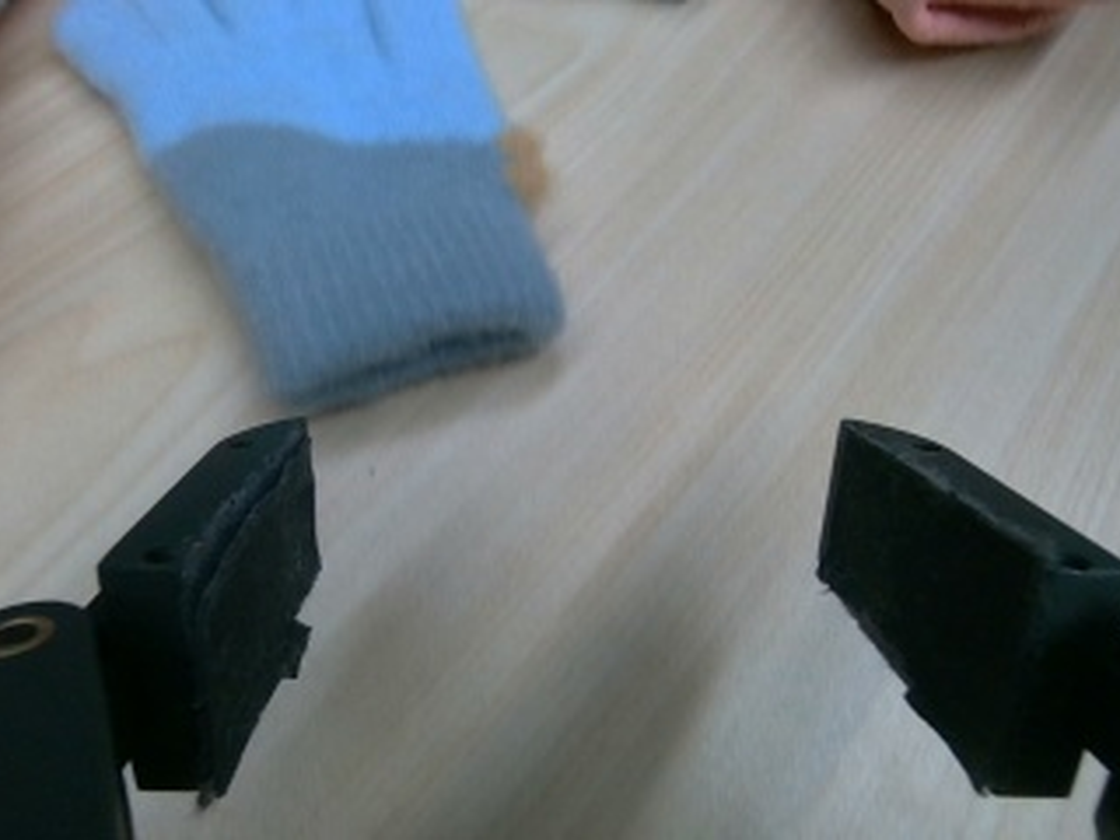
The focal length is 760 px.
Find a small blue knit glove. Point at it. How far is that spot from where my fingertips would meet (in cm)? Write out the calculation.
Where the fingertips would meet: pixel (569, 470), depth: about 11.4 cm
Small blue knit glove: pixel (316, 124), depth: about 15.9 cm
Forward = object depth - fingertip depth = 15.9 - 11.4 = 4.5 cm
Right of the fingertips: about -4.9 cm
Down from the fingertips: about -7.0 cm
Total distance = sqrt(forward^2 + right^2 + down^2) = sqrt(4.5^2 + (-4.9)^2 + (-7.0)^2) = 9.7 cm
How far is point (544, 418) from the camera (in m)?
0.140
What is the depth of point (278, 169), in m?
0.150
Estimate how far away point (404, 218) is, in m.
0.141
